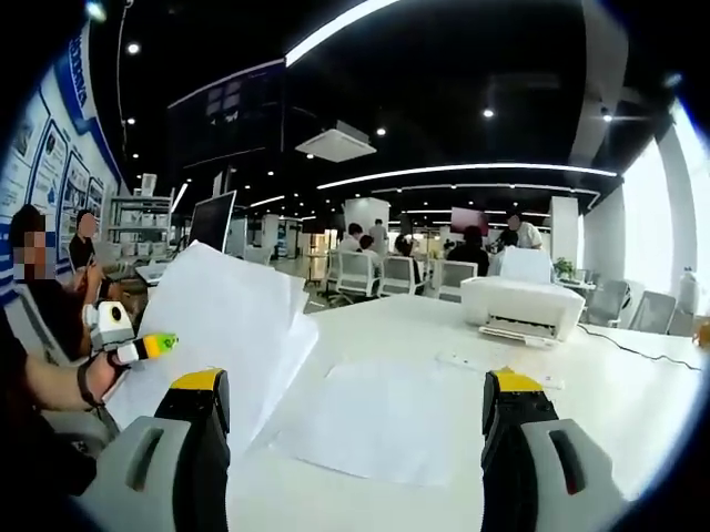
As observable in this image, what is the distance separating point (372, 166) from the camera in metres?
4.56

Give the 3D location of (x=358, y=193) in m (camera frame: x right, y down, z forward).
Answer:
(0.077, -1.786, 5.322)

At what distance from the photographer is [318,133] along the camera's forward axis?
2.85 m

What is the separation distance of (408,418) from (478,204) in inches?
235.03

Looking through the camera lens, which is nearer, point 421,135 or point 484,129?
point 484,129

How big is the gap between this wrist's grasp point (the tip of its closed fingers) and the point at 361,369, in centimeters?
31.5

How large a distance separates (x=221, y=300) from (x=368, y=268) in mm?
2741

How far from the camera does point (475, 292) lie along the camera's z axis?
2.183 feet

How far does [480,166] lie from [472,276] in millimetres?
2576

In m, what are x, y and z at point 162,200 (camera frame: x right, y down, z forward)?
(-3.690, -1.321, 3.187)

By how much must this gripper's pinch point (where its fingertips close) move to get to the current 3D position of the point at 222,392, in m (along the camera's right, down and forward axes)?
(-0.074, 0.003, -0.042)

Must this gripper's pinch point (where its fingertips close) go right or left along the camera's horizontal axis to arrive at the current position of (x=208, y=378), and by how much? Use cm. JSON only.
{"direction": "left", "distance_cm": 7.8}

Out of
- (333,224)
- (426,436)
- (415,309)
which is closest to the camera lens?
(426,436)

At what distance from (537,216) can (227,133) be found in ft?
20.70

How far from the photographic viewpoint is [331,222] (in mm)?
4867

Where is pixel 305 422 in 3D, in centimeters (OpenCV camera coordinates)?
(-6.5, 20.0, 25.2)

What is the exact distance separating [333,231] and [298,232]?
32.19 inches

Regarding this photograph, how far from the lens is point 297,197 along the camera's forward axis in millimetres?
4962

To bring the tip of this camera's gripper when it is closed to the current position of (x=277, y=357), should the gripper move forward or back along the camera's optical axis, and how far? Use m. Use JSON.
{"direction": "forward", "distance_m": 0.103}

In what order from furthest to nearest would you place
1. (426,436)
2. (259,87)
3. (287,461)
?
(259,87)
(426,436)
(287,461)

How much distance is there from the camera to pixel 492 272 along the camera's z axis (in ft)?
7.23

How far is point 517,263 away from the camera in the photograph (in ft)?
2.62

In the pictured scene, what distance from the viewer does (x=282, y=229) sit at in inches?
194.34

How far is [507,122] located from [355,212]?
3747mm

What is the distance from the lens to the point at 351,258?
3.07m

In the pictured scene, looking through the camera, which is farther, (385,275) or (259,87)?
(385,275)

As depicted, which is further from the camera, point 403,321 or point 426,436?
point 403,321
